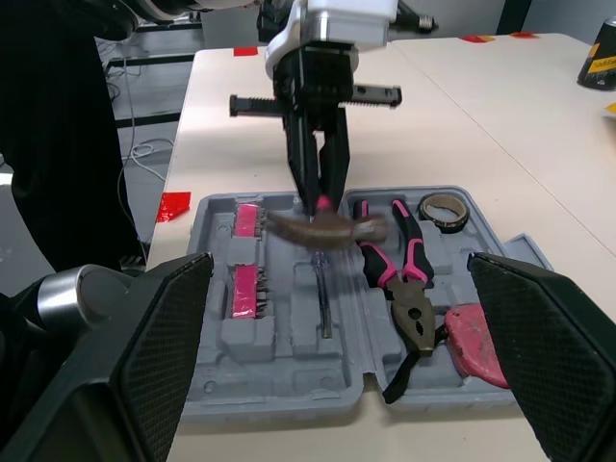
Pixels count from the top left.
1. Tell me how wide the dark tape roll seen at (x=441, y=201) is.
Best guess: 4.3 cm.
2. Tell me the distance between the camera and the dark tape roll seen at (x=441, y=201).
Around 34.0 cm.
